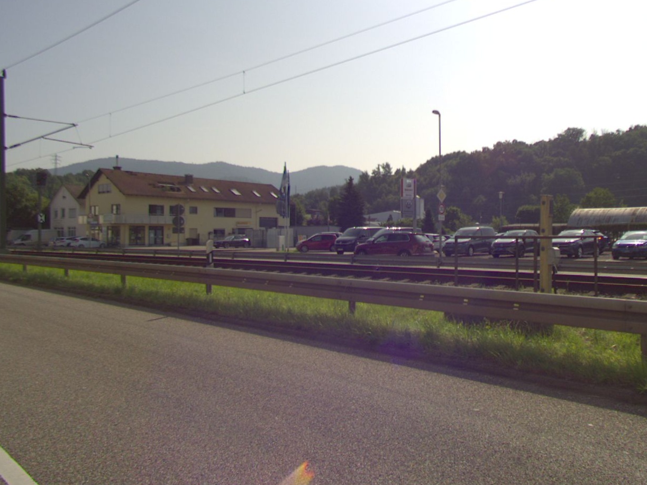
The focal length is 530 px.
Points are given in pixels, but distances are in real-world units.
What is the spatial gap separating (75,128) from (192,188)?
47.0 m

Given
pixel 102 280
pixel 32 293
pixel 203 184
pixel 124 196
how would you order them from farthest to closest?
pixel 203 184 → pixel 124 196 → pixel 102 280 → pixel 32 293

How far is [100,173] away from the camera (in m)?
71.1

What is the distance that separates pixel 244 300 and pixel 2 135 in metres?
25.0

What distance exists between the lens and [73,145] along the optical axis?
31690mm

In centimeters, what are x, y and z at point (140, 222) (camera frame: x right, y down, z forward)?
(-2279, -250, 7002)

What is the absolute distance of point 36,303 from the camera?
497 inches

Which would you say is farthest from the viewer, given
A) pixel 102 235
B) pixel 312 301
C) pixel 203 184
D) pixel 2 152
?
pixel 203 184

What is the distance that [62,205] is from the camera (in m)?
85.3

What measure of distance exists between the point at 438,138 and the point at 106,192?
55.0 m

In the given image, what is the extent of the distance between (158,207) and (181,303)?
64.4 meters

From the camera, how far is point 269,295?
427 inches

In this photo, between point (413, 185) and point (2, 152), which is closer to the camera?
point (2, 152)

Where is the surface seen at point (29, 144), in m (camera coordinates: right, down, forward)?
(-15.57, -5.15, 30.32)

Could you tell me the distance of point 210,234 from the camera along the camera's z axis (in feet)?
254

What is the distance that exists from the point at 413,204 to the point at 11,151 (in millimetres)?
22758

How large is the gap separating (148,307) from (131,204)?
203ft

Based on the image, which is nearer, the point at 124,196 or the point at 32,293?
the point at 32,293

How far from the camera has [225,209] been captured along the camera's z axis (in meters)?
79.2

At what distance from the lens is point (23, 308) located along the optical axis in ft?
39.8

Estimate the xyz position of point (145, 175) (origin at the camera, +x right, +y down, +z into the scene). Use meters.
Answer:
(-24.12, -9.01, 75.88)

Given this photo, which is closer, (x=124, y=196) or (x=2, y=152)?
(x=2, y=152)

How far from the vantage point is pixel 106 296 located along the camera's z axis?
1265 cm
